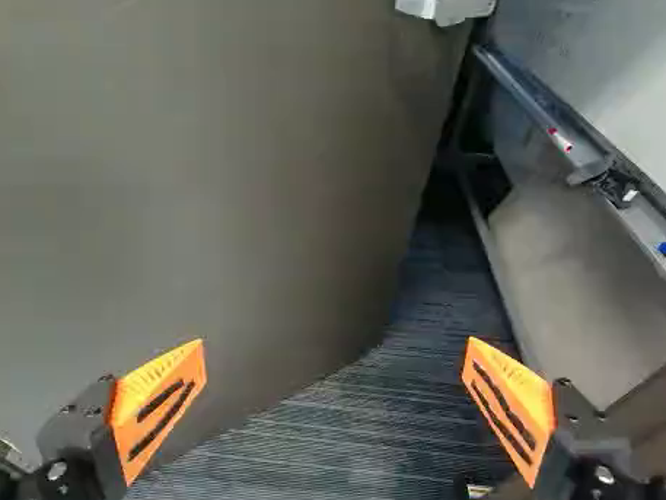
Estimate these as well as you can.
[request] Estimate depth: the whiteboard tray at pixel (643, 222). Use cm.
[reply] 74.5 cm
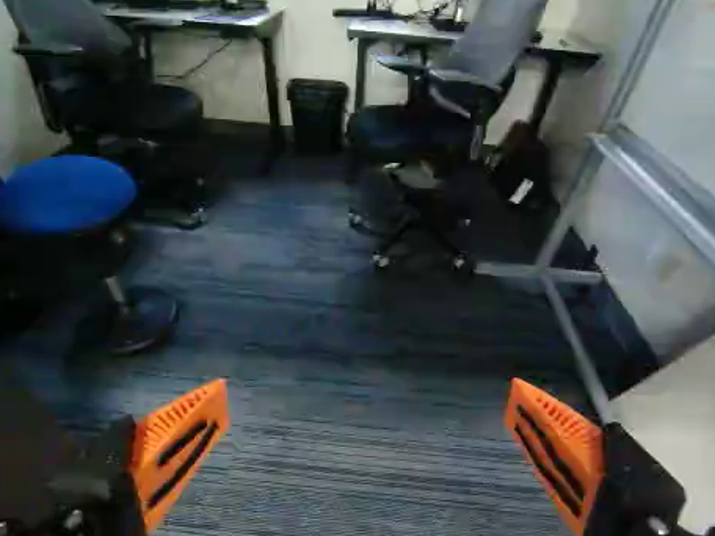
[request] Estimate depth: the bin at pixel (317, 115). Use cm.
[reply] 247.7 cm
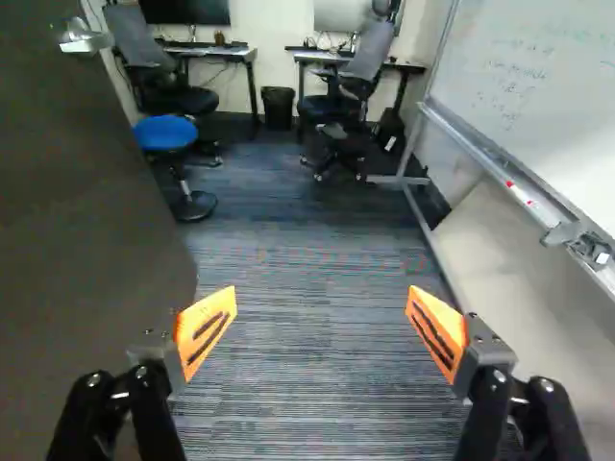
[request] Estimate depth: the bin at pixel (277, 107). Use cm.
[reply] 261.6 cm
